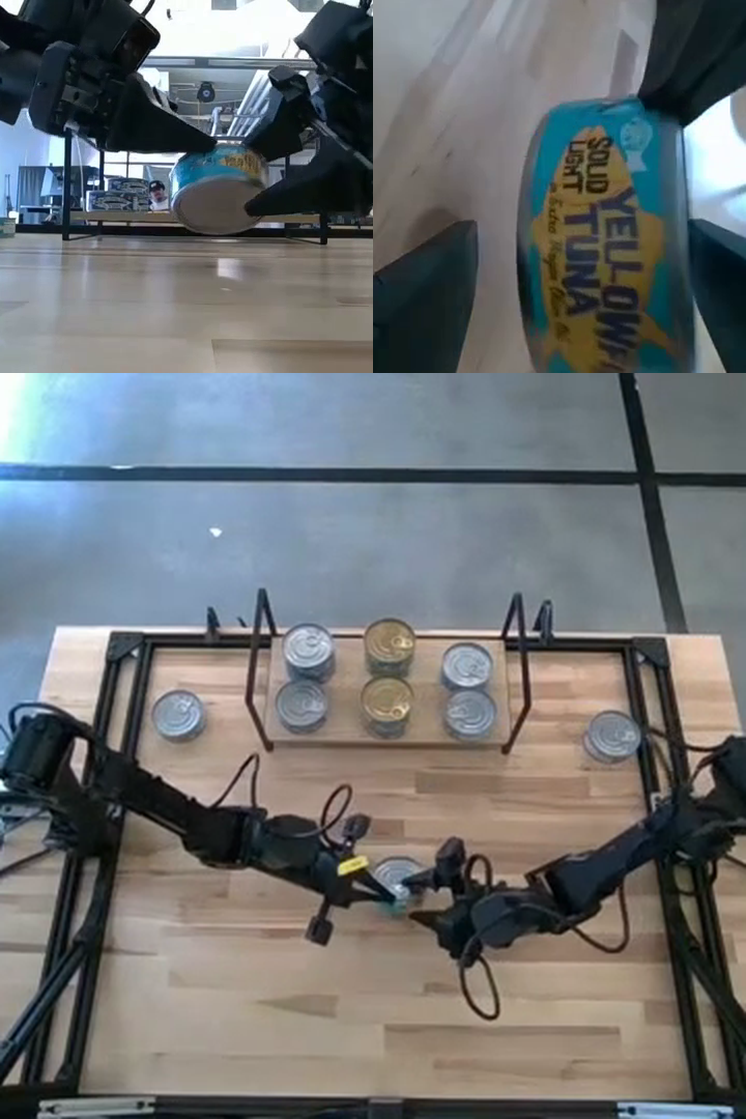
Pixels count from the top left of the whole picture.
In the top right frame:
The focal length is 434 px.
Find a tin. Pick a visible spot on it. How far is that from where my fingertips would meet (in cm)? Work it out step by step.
Where the fingertips would meet: pixel (588, 235), depth ≈ 10.9 cm
Tin: pixel (612, 271), depth ≈ 8.7 cm
Ahead = object depth - fingertip depth = 8.7 - 10.9 = -2.2 cm
Right of the fingertips ≈ 0.3 cm
Down from the fingertips ≈ 0.3 cm
Straight-line distance = sqrt(ahead^2 + right^2 + down^2) = sqrt((-2.2)^2 + 0.3^2 + 0.3^2) = 2.2 cm
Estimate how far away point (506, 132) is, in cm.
19.5
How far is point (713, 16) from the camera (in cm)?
9.7
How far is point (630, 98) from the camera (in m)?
0.106
